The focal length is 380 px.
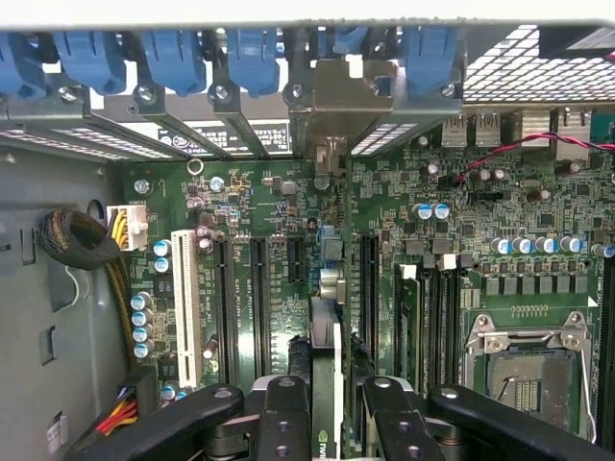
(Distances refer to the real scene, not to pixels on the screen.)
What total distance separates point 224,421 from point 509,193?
0.195 metres

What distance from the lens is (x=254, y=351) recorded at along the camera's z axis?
0.218 metres

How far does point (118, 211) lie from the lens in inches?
7.37

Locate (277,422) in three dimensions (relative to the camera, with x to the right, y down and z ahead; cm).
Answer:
(-0.7, 4.2, 8.5)

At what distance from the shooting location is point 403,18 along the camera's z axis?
6.1cm

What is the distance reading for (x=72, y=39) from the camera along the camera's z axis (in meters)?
0.084

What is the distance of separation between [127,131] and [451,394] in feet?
0.423

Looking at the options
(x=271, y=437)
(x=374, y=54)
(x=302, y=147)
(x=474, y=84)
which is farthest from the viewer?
(x=302, y=147)

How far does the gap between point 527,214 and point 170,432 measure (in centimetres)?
21.2

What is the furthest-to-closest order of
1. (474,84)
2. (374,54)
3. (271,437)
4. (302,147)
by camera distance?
(302,147) > (474,84) > (374,54) > (271,437)

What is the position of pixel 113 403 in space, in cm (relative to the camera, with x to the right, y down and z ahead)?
(-9.7, 8.5, 18.8)

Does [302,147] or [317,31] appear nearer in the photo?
[317,31]

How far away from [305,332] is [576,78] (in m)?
0.172

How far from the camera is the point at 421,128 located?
12.5 cm

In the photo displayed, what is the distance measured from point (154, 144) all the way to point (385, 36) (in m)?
0.106

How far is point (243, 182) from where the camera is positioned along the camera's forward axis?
0.210m

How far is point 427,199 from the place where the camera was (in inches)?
8.40

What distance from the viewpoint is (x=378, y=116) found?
107 millimetres

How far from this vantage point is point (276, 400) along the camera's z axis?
0.096 m

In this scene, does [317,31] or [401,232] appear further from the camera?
[401,232]

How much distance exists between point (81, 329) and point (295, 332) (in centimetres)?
10.9

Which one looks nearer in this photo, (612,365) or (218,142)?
(218,142)

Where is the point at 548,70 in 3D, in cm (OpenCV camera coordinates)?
(8.4, -5.7, 13.1)
